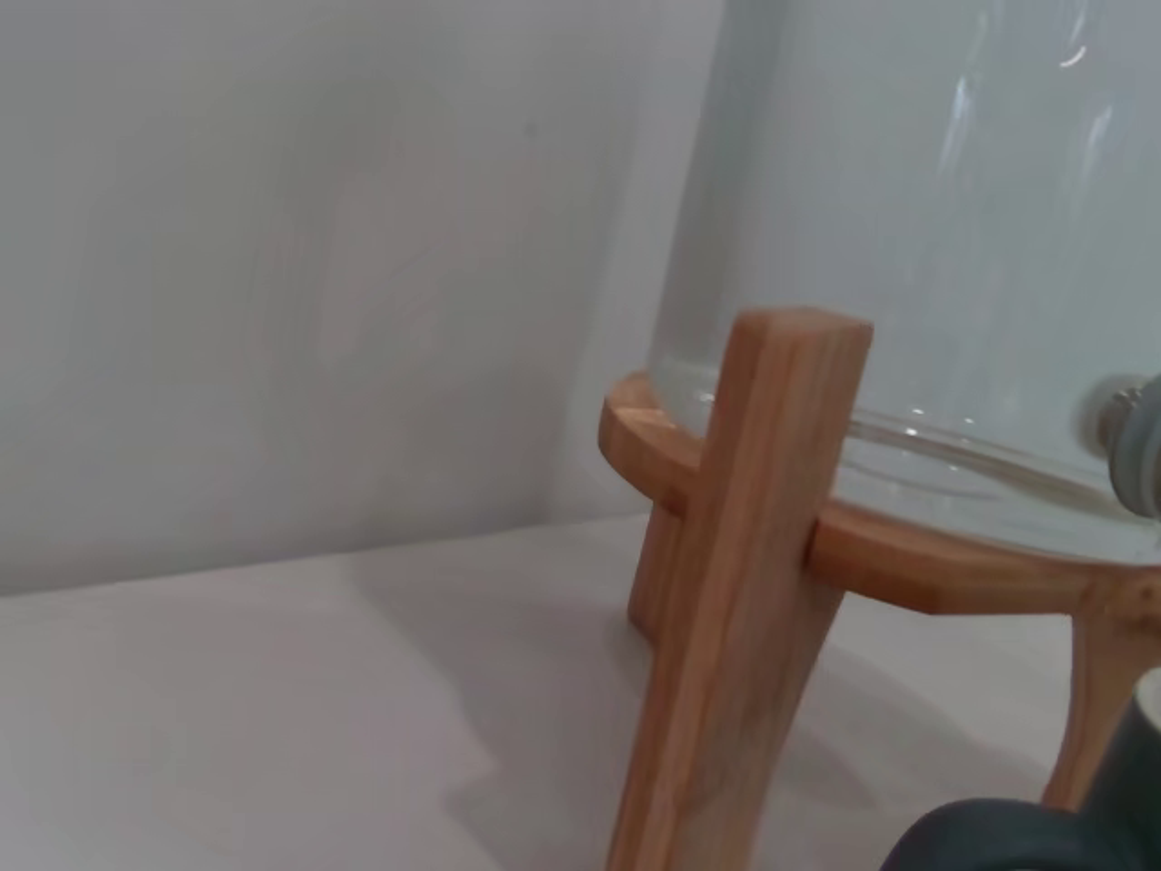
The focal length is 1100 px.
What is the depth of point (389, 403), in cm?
41.4
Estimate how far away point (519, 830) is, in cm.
27.7
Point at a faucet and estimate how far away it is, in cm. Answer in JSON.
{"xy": [1136, 438], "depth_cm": 22.3}
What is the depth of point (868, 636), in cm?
43.8
